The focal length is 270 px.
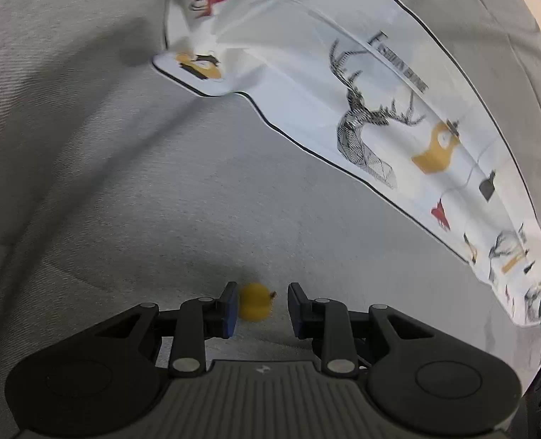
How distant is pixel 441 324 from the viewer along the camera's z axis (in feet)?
1.07

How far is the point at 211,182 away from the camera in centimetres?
20.6

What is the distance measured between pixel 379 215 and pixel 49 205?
34.3 centimetres

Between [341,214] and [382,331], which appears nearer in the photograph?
[382,331]

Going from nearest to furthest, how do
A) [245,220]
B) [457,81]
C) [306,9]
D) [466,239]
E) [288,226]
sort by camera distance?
[245,220] → [288,226] → [306,9] → [457,81] → [466,239]

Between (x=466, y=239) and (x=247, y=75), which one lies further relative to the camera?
(x=466, y=239)

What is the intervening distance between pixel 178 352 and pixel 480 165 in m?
0.57

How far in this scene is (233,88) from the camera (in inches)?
9.70

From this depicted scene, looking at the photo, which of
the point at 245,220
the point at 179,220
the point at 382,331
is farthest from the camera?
the point at 245,220

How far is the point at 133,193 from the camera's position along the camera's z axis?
16.7 cm

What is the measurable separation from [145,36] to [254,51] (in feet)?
0.63

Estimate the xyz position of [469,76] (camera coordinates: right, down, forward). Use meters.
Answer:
(0.323, -0.234, 0.288)

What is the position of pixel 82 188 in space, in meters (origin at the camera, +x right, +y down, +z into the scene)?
(-0.130, -0.022, 0.148)

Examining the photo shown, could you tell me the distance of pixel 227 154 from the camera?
0.22 metres

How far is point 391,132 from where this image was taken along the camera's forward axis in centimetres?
36.7

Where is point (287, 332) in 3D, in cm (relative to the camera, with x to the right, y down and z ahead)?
(1.4, 9.0, 19.7)

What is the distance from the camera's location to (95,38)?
87 mm

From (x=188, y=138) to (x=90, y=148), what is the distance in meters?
0.08

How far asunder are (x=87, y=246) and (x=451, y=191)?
22.22 inches

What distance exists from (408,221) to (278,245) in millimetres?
241

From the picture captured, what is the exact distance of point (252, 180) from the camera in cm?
23.1

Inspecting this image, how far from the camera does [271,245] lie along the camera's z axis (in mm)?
219

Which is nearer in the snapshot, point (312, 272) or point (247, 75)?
point (312, 272)
